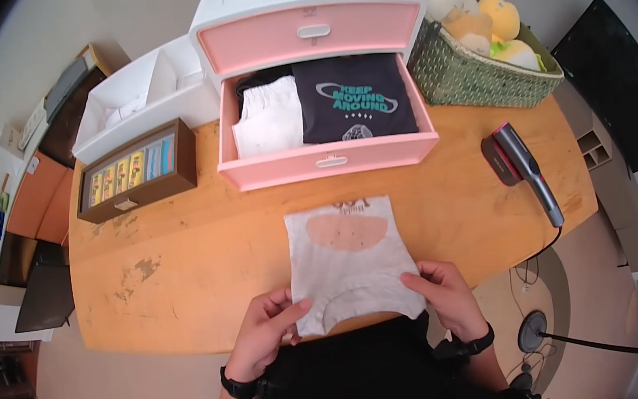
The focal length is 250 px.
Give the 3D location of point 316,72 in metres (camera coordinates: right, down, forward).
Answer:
(-0.006, -0.208, 0.370)

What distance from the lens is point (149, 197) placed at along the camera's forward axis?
1.223 ft

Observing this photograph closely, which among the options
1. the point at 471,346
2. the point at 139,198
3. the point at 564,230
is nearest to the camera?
the point at 471,346

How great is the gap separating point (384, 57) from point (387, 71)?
0.117 ft

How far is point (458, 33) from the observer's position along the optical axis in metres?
0.34

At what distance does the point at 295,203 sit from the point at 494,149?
0.41 meters

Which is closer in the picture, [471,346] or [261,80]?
[471,346]

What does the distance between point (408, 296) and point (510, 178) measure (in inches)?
13.19

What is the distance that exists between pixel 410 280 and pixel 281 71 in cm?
40.7

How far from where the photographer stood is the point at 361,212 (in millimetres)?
392

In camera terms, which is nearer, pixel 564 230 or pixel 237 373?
pixel 237 373

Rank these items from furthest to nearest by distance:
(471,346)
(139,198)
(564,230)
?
(564,230) > (139,198) > (471,346)

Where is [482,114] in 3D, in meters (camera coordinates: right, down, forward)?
(0.371, -0.201, 0.458)

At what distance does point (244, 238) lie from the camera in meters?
0.39

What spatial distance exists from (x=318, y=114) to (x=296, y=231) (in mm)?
177

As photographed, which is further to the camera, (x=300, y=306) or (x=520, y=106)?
(x=520, y=106)

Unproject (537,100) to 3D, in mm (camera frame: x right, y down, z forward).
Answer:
(564, -274, 422)

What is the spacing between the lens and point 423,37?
38.0cm

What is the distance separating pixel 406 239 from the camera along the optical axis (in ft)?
1.28

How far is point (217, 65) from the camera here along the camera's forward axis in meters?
0.33

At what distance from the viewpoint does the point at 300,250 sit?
1.177 ft

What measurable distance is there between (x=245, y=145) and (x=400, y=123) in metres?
0.24

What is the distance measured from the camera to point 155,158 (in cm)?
39.5
